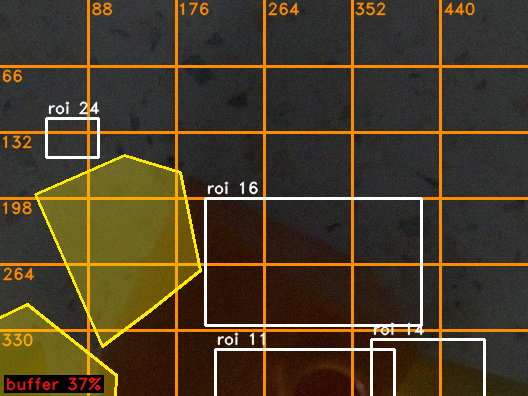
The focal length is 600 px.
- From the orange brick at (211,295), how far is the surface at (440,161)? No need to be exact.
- 41 millimetres
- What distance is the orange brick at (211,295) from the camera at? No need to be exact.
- 74 millimetres
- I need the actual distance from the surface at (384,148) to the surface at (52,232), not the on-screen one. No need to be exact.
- 53 millimetres
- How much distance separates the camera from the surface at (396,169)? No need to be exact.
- 93 millimetres
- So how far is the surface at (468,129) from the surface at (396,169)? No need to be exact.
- 12 millimetres
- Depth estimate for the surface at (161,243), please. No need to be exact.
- 90 millimetres
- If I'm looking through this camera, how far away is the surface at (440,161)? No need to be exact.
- 93 millimetres
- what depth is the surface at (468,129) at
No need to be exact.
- 92 millimetres
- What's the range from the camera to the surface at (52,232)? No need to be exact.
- 94 millimetres
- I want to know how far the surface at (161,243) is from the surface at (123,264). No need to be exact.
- 10 millimetres
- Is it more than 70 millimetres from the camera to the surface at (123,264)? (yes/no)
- Yes
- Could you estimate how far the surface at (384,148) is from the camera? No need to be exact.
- 92 millimetres
